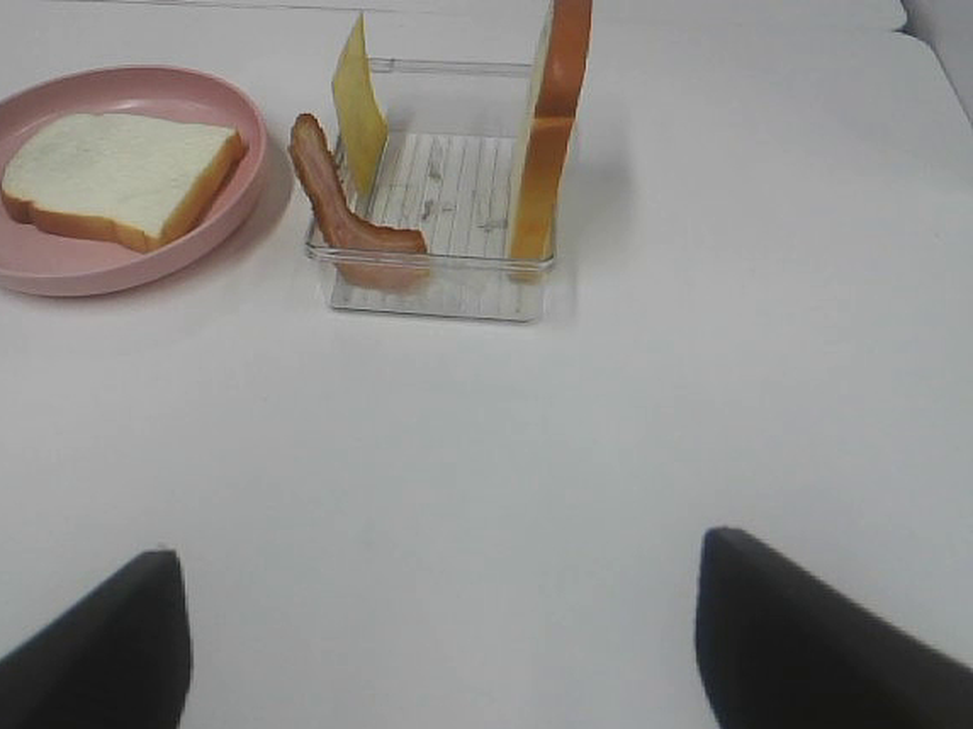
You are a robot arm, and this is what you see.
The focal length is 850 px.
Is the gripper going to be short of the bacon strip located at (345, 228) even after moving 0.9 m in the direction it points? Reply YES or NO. NO
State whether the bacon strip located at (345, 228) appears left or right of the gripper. Left, no doubt.
